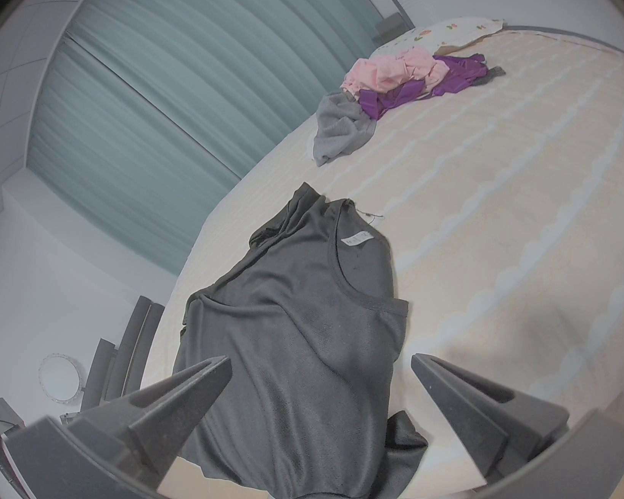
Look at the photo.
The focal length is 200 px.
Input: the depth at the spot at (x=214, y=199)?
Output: about 171.6 centimetres
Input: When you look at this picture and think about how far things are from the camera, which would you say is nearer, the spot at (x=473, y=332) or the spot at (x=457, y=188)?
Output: the spot at (x=473, y=332)
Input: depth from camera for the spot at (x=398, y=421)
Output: about 9.7 centimetres
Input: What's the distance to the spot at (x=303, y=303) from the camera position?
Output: about 23.0 centimetres
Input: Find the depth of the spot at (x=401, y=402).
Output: about 11.2 centimetres
